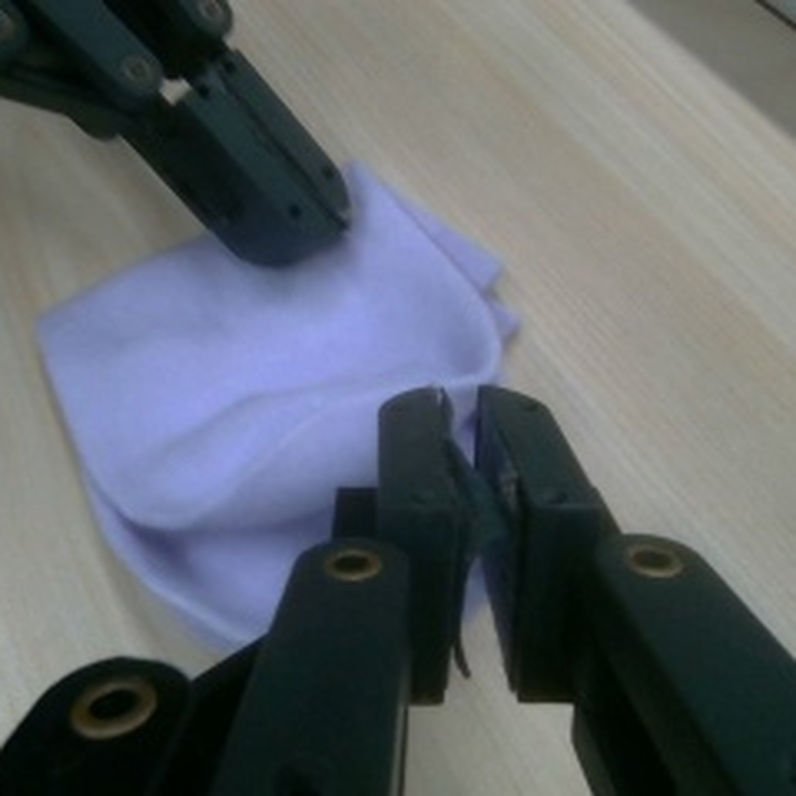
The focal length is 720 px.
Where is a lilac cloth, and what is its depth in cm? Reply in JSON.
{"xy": [227, 363], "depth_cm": 16.0}
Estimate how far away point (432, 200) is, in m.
0.184
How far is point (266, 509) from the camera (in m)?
0.132
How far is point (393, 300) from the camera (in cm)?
16.2
